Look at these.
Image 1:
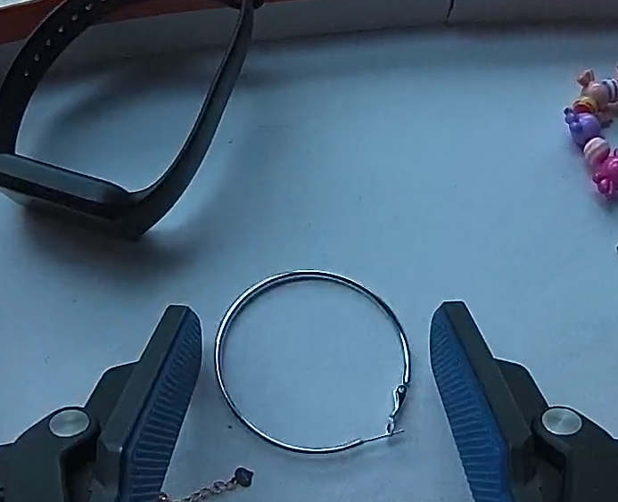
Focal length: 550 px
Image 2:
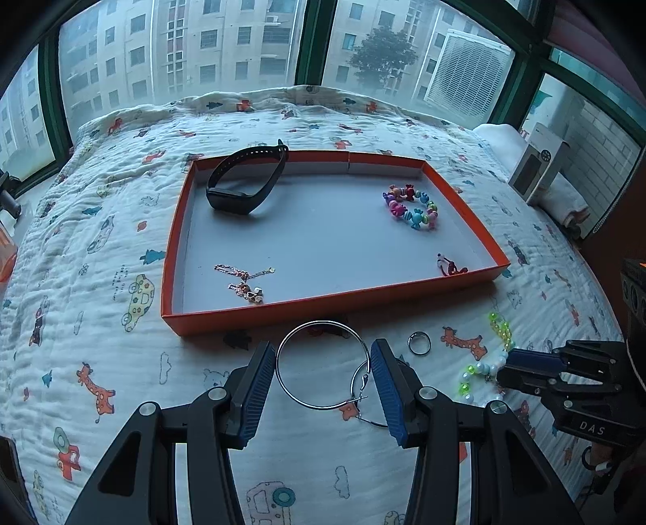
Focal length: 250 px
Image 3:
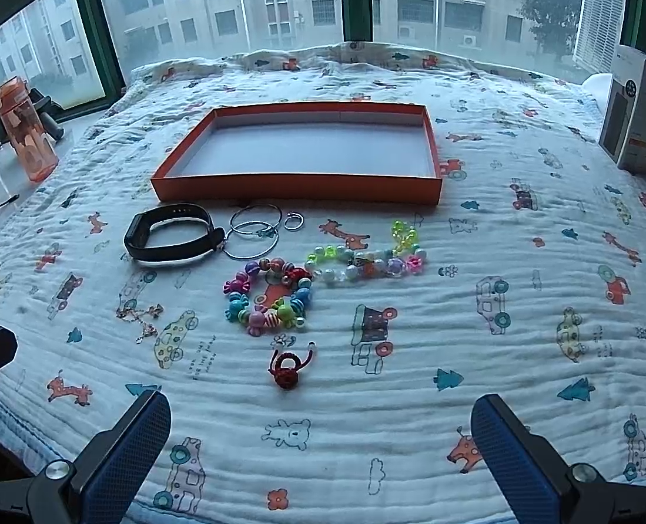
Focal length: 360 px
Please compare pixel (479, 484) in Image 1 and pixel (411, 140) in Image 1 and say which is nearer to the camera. pixel (479, 484) in Image 1
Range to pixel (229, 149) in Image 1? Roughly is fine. 16 centimetres
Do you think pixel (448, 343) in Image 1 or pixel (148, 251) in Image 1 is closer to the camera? pixel (448, 343) in Image 1
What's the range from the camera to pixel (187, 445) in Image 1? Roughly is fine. 12 centimetres
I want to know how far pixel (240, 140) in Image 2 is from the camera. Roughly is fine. 31 centimetres
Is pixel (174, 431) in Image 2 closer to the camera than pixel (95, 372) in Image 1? yep
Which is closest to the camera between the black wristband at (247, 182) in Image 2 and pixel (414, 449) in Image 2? pixel (414, 449) in Image 2
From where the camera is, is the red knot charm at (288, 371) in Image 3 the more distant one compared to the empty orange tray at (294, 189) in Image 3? nope
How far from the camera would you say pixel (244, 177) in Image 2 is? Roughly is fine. 25 centimetres
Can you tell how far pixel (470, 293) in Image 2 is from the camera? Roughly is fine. 21 centimetres
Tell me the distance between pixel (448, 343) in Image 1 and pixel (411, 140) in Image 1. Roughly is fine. 8 centimetres
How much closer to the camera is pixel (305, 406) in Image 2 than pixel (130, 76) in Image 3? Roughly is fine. 56 centimetres
